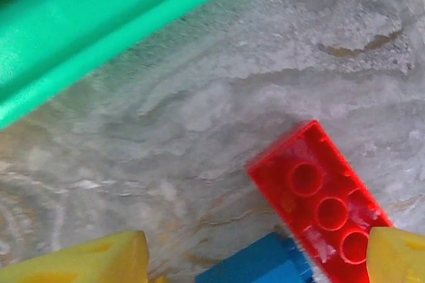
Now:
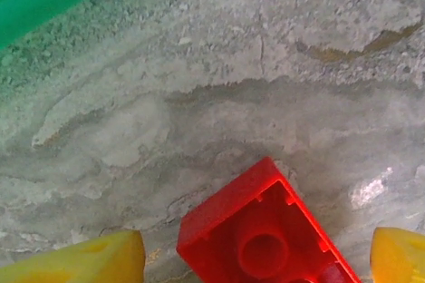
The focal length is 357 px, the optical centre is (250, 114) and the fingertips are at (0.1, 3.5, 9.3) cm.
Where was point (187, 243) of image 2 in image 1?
[255, 168]
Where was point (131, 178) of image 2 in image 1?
[205, 139]
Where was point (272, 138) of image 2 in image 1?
[304, 110]
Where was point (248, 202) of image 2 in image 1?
[295, 138]
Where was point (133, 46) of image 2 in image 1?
[208, 47]
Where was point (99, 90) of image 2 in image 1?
[185, 77]
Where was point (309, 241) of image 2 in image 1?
[338, 171]
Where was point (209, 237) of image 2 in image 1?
[270, 163]
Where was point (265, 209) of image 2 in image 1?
[307, 145]
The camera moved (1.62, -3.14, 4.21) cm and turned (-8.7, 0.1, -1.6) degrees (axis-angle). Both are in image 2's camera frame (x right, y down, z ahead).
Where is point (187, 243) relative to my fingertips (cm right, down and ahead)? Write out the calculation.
Same point in image 1: (255, 168)
Lens distortion: small
Without the rotation = (255, 168) rotated by (8.7, -0.1, 1.6) degrees = (254, 114)
Shift in y = 114 - 243 = -129 px
Pixels from centre = 114 - 114 = 0 px
Depth = (focal length * move down - pixels from centre * move ahead) / shift = (357 * (-3.14) - 0 * 4.21) / (-129) = (-1120.98 - 0) / (-129) = -1120.98 / (-129) = 8.7 cm
Right of the camera = (x - centre x) * depth / focal length = (187 - 250) * 8.7 / 357 = -1.5 cm
Down from the camera = (y - centre y) * depth / focal length = (243 - 114) * 8.7 / 357 = 3.1 cm
Offset = (right, down, depth) - fingertips = (-1.5, 3.1, 8.7) - (0.1, 3.5, 9.3) = (-1.6, -0.4, -0.6) cm
Between the fingers? yes
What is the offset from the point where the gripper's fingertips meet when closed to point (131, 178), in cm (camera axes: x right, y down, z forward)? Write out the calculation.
Same point in image 1: (205, 139)
Lens distortion: small
Without the rotation = (205, 139) rotated by (8.7, -0.1, 1.6) degrees = (204, 83)
Shift in y = 83 - 178 = -95 px
Pixels from centre = 83 - 114 = -31 px
Depth = (focal length * move down - pixels from centre * move ahead) / shift = (357 * (-3.14) - (-31) * 4.21) / (-95) = (-1120.98 - (-130.51)) / (-95) = -990.47 / (-95) = 10.4 cm
Right of the camera = (x - centre x) * depth / focal length = (131 - 250) * 10.4 / 357 = -3.5 cm
Down from the camera = (y - centre y) * depth / focal length = (178 - 114) * 10.4 / 357 = 1.9 cm
Offset = (right, down, depth) - fingertips = (-3.5, 1.9, 10.4) - (0.1, 3.5, 9.3) = (-3.6, -1.6, 1.1) cm
Between the fingers? no
